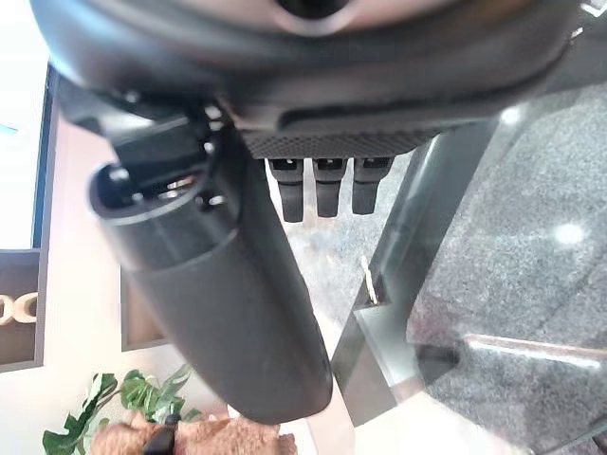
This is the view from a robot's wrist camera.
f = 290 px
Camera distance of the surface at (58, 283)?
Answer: 50.4 in
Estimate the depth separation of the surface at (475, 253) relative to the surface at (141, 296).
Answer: 7.7 in
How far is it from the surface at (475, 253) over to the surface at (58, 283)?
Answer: 63.8 in
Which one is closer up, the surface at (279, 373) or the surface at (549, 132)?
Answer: the surface at (279, 373)
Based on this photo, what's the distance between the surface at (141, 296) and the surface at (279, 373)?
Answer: 2.0 in
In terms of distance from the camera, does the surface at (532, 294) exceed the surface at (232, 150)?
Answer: yes
